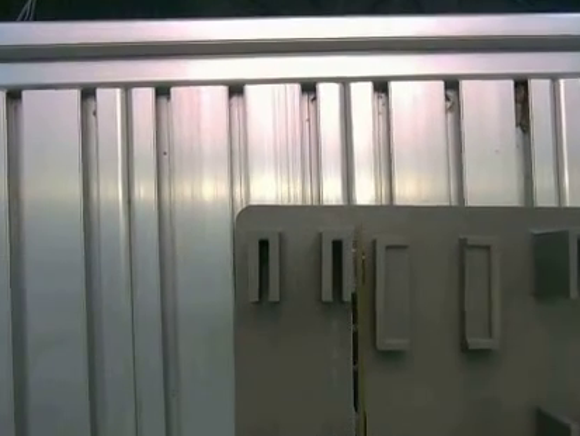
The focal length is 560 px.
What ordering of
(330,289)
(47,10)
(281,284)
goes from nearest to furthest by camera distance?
(330,289), (281,284), (47,10)

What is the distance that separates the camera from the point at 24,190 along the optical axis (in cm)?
30.8

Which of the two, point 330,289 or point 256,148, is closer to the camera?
point 330,289

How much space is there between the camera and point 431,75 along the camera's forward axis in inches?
12.19

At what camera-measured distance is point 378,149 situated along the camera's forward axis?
1.010ft

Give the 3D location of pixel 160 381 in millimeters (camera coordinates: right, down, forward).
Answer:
(-69, 88, 298)

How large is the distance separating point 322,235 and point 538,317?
0.416ft

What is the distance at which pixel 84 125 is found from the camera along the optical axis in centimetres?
31.5

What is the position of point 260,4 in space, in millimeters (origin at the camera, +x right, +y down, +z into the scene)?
(-58, -431, 1159)

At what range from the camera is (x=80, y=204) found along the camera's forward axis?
1.005ft

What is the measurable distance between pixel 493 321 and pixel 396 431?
7.7cm

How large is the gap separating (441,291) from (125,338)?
17.1 centimetres

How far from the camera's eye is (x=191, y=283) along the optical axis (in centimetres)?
30.2

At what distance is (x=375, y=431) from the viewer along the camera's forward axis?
0.933ft

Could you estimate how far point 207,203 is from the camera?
12.03 inches

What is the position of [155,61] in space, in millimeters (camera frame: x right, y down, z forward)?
(-73, -85, 312)

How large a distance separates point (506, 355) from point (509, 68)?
0.158 metres

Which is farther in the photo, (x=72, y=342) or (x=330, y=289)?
(x=72, y=342)

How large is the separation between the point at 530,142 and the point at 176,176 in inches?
7.74

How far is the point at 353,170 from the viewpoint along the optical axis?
0.305 m

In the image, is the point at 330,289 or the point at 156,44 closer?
the point at 330,289

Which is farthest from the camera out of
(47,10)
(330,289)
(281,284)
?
(47,10)

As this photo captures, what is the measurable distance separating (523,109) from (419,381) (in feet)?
0.538
